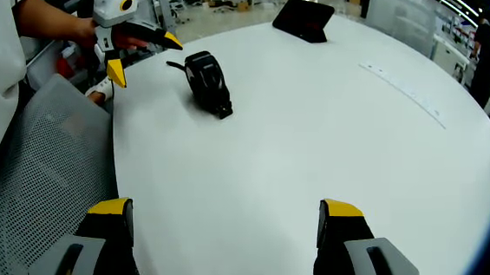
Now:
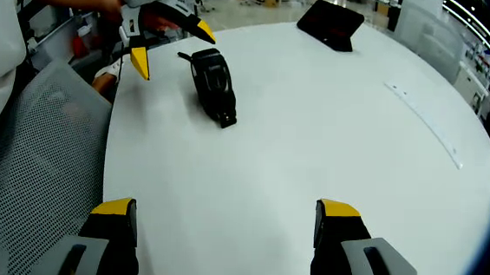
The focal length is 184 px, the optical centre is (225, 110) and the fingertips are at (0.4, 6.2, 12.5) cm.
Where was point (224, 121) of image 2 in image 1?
[222, 112]
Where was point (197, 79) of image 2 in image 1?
[192, 79]
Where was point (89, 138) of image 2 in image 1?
[94, 147]
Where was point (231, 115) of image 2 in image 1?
[227, 107]
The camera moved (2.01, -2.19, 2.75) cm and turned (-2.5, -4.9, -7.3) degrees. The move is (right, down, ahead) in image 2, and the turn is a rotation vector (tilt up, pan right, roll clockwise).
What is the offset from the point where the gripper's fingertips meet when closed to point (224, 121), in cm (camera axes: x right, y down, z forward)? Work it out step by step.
Same point in image 1: (222, 112)
Lens distortion: too large to triangulate
Depth by eye: about 24.8 cm
Right of the camera = (x - centre x) * depth / focal length = (224 - 225) * 24.8 / 184 = -0.1 cm
Down from the camera = (y - centre y) * depth / focal length = (121 - 110) * 24.8 / 184 = 1.5 cm
Offset = (right, down, depth) - fingertips = (-0.1, 1.5, 24.8) - (0.4, 6.2, 12.5) = (-0.5, -4.7, 12.3) cm
Would the fingertips close on that exact spot? no
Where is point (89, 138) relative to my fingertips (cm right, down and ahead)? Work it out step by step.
Same point in image 1: (94, 147)
Lens distortion: too large to triangulate
Depth by eye: about 23.9 cm
Right of the camera: about -22.3 cm
Down from the camera: about 4.6 cm
Offset = (right, down, depth) - fingertips = (-22.3, 4.6, 23.9) - (0.4, 6.2, 12.5) = (-22.7, -1.6, 11.4) cm
Would the fingertips close on that exact spot? no
